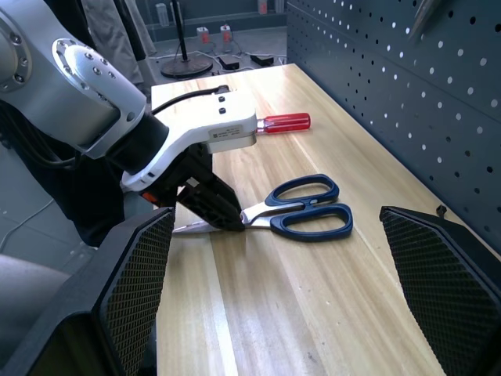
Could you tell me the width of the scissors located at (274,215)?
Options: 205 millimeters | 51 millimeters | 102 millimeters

102 millimeters

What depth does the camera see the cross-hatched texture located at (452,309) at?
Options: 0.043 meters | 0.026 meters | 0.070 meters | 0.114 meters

0.070 meters

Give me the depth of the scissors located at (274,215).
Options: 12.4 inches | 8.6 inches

12.4 inches

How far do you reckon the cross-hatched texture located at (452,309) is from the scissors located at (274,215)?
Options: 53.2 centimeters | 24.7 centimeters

24.7 centimeters

